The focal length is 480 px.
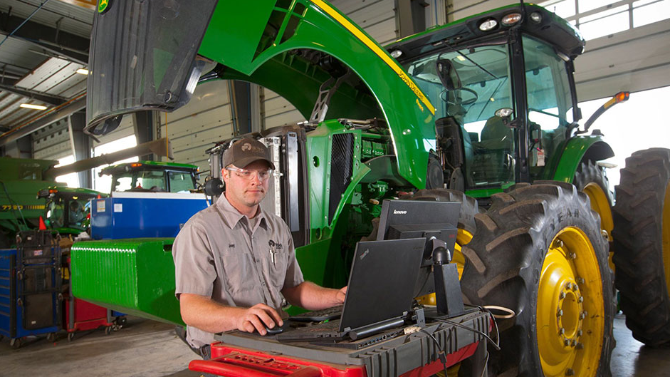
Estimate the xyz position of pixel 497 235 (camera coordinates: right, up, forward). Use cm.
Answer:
(78, -23, 233)

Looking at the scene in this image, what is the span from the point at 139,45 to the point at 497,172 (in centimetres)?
271

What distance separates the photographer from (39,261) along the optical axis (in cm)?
591

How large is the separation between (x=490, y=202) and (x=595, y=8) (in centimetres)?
440

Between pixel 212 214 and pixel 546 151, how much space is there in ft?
9.70

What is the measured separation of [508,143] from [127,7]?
9.16ft

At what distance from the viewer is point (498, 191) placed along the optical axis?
374 cm

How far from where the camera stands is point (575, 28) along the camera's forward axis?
13.1 ft

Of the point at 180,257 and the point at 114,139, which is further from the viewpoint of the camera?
the point at 114,139

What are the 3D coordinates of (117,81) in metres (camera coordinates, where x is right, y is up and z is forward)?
(-1.12, 0.55, 2.48)

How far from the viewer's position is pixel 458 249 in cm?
290

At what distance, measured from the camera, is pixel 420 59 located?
393 cm

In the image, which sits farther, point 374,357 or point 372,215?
point 372,215

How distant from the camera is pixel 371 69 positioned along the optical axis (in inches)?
126

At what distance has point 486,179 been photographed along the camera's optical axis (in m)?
3.81

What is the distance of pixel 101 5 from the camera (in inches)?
103

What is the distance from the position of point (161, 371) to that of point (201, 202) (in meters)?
1.75

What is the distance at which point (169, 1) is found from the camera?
2.33 metres

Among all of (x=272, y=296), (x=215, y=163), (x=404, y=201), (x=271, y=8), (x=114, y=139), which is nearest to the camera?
(x=404, y=201)

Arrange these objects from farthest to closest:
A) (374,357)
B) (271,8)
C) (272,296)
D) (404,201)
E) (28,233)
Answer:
(28,233) > (271,8) > (272,296) > (404,201) > (374,357)

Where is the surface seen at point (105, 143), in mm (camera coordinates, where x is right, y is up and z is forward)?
(-8603, 1679, 17996)

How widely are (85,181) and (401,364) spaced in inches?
798

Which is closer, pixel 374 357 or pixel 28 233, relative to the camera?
pixel 374 357
